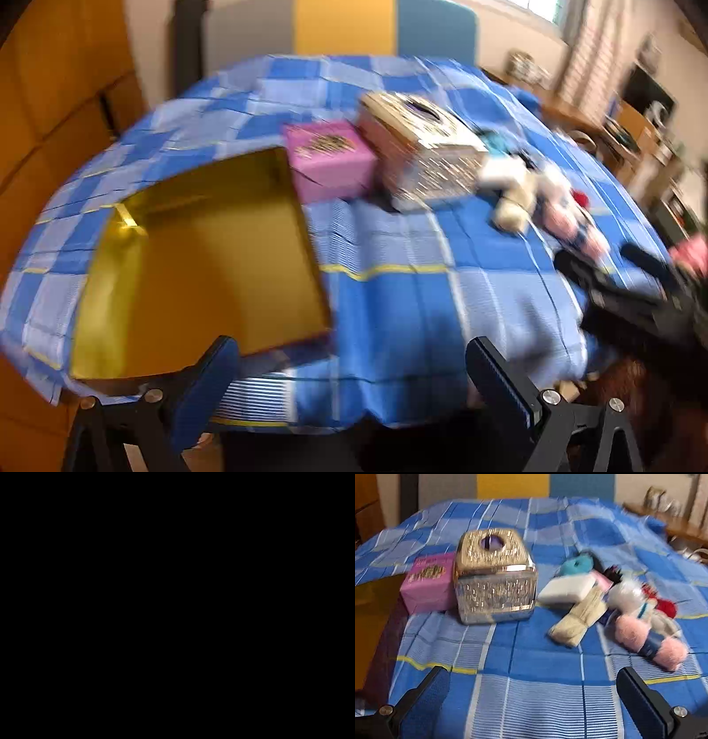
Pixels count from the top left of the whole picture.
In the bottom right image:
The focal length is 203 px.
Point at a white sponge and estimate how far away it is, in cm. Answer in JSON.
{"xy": [567, 589], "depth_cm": 32.6}
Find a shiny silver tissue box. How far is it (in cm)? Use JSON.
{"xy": [496, 581], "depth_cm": 27.0}
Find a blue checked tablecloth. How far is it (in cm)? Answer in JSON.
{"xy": [537, 673], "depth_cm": 25.3}
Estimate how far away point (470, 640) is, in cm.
29.0
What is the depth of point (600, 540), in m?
0.623
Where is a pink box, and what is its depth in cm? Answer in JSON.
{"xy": [428, 587], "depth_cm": 30.8}
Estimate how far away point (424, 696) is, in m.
0.077
